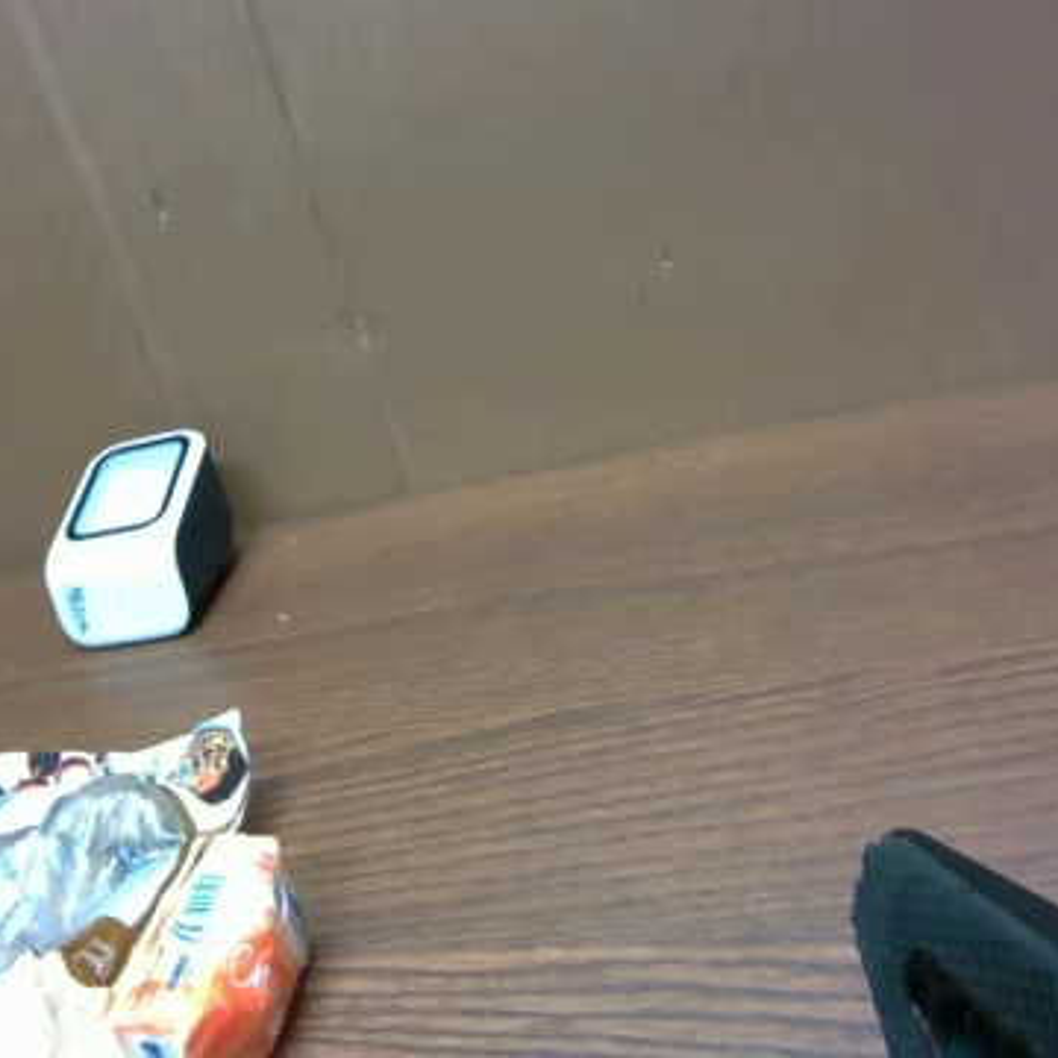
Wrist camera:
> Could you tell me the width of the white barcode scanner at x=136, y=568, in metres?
roughly 0.115 m
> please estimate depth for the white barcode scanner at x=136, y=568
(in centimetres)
roughly 55.5 cm
